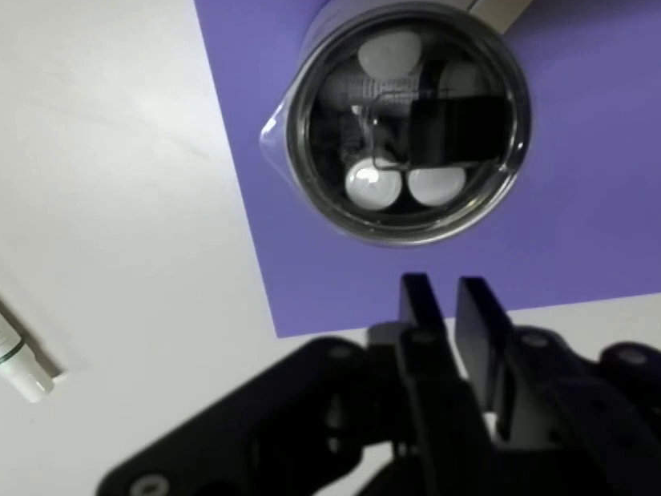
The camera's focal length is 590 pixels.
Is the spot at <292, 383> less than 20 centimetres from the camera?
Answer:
yep
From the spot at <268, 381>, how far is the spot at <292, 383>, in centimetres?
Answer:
0.5 centimetres
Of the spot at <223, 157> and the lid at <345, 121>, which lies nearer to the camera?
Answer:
the lid at <345, 121>
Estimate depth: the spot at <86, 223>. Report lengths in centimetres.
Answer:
32.9 centimetres
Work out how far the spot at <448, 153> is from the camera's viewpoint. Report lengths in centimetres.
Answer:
20.8 centimetres
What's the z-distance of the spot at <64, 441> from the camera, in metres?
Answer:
0.413 metres
